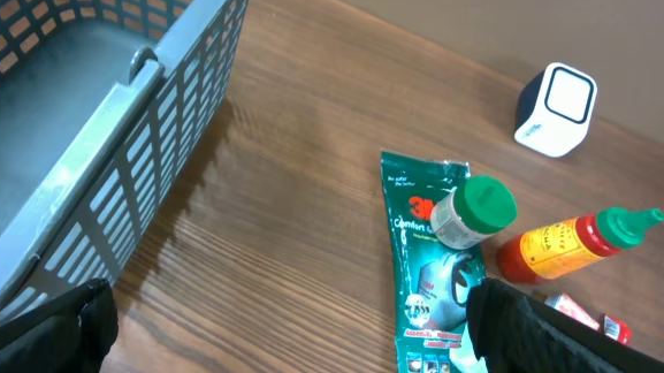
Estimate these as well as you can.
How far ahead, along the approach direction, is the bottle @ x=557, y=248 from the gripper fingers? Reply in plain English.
Looking down the gripper's axis, the fingertips are behind the bottle @ x=557, y=248 by 25.7 centimeters.
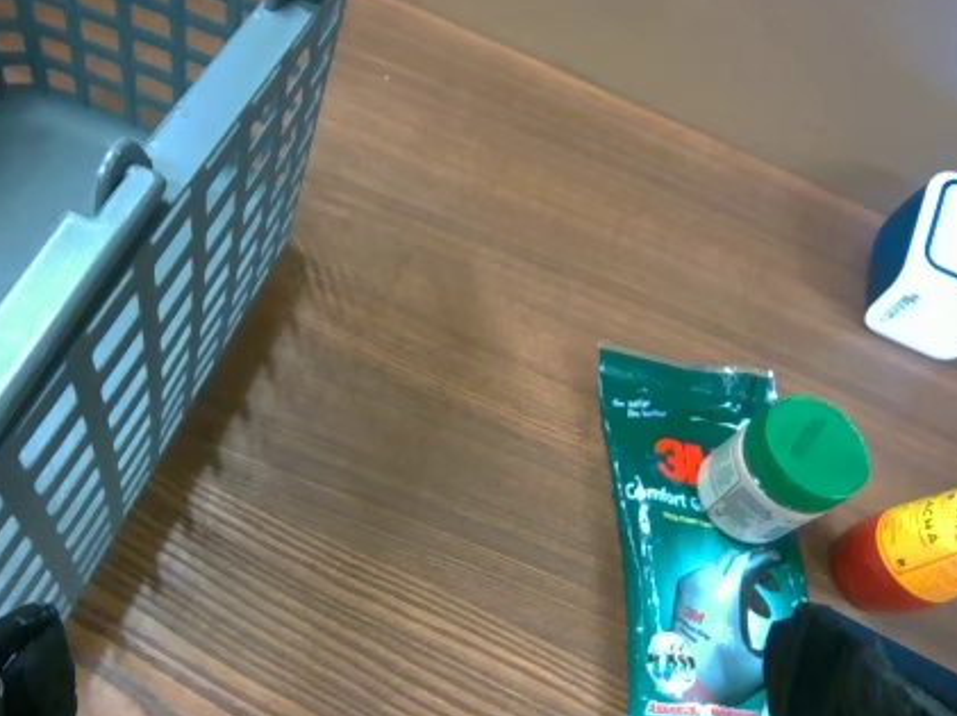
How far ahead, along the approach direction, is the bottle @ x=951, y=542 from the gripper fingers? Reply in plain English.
Looking down the gripper's axis, the fingertips are behind the bottle @ x=951, y=542 by 25.7 centimeters.
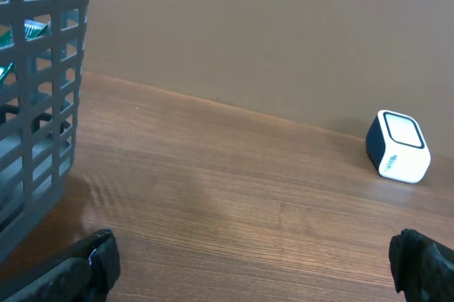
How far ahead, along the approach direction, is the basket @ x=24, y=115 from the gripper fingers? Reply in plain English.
Looking down the gripper's axis, the fingertips are behind the basket @ x=24, y=115 by 10.3 centimeters.
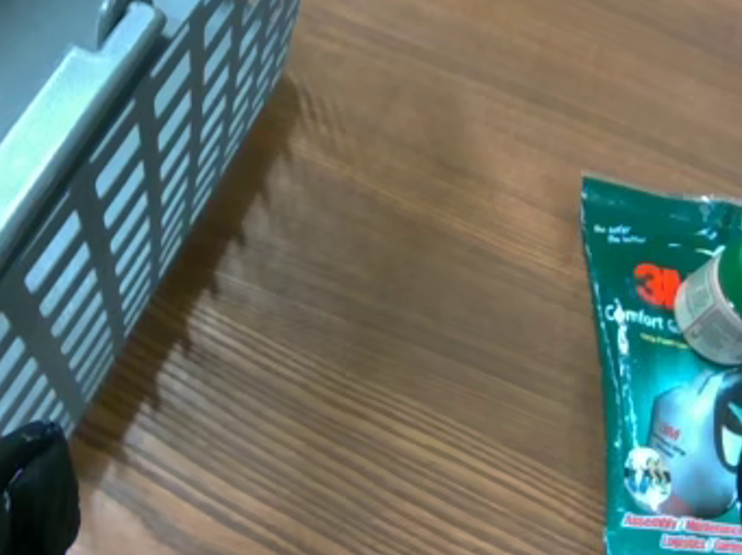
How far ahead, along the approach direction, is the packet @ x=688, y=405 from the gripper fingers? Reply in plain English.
Looking down the gripper's axis, the fingertips are behind the packet @ x=688, y=405 by 27.8 centimeters.
